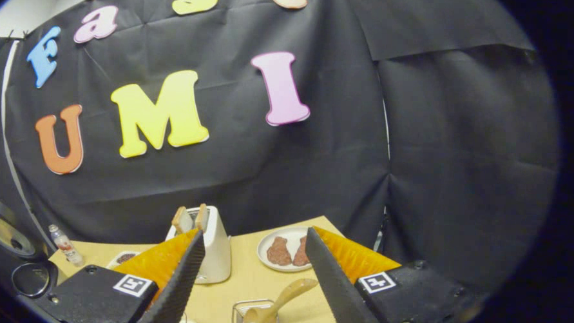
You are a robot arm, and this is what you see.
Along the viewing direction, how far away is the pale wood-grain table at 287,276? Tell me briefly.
Roughly 17.6 inches from the viewpoint.

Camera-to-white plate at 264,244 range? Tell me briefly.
The camera is 22.6 inches from the white plate at 264,244.

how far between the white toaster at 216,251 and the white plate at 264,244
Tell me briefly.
About 7.5 inches.

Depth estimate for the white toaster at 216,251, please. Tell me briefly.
About 16.3 inches.

